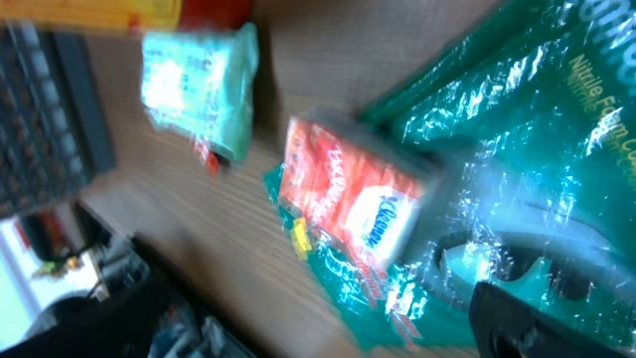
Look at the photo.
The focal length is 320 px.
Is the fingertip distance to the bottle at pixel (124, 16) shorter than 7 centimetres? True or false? False
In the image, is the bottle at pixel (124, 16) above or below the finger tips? Above
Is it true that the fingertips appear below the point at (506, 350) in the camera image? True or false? False
